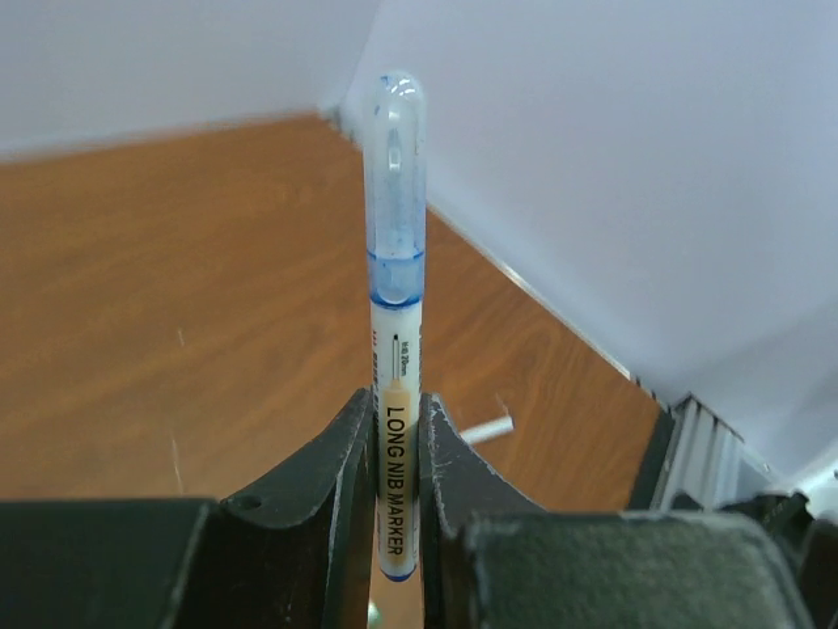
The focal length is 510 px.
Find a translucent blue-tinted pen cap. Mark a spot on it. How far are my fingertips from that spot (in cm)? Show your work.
Where the fingertips would meet: pixel (399, 403), depth ≈ 14.8 cm
Translucent blue-tinted pen cap: pixel (397, 112), depth ≈ 9.3 cm
Ahead = object depth - fingertip depth = 9.3 - 14.8 = -5.5 cm
Right of the fingertips ≈ 0.3 cm
Down from the fingertips ≈ -6.2 cm
Total distance = √(ahead² + right² + down²) = √((-5.5)² + 0.3² + (-6.2)²) = 8.3 cm
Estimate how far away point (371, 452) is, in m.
0.11
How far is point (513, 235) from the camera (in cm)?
80.6
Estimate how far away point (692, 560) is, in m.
0.03
